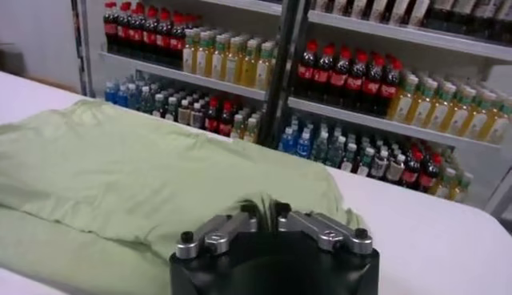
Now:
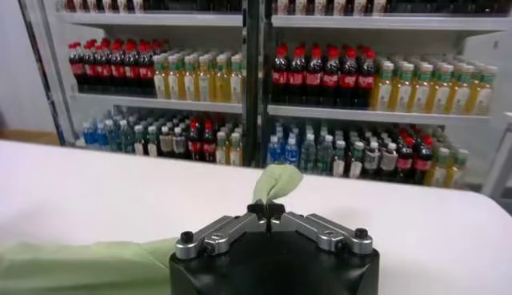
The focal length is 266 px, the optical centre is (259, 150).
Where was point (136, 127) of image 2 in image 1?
[157, 96]
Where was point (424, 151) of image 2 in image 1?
[431, 168]
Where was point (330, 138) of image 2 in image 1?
[343, 139]
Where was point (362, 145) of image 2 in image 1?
[372, 152]
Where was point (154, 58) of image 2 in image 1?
[186, 31]
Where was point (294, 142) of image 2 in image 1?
[308, 137]
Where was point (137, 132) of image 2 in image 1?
[157, 100]
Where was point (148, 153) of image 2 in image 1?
hidden
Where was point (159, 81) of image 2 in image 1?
[188, 55]
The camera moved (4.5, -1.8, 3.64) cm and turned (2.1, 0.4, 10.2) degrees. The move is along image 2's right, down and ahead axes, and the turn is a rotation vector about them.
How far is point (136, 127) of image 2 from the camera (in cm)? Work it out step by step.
Match in image 1: (157, 96)
Lens distortion: small
Without the rotation = (157, 96) rotated by (-2.1, -0.4, -10.2) degrees = (148, 125)
Parallax in x = 148 - 136 = 12 px
Pixels from centre = 148 - 259 = -111 px
Depth = (focal length * move right - pixels from centre * move ahead) / parallax = (266 * 4.5 - (-111) * 3.64) / 12 = (1197 - (-404.04)) / 12 = 1601.04 / 12 = 133.4 cm
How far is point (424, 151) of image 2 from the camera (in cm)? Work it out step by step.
Match in image 1: (431, 168)
Lens distortion: small
Without the rotation = (431, 168) rotated by (-2.1, -0.4, -10.2) degrees = (430, 147)
Parallax in x = 430 - 424 = 6 px, too small to triangulate
Depth by eye ≈ 110.5 cm
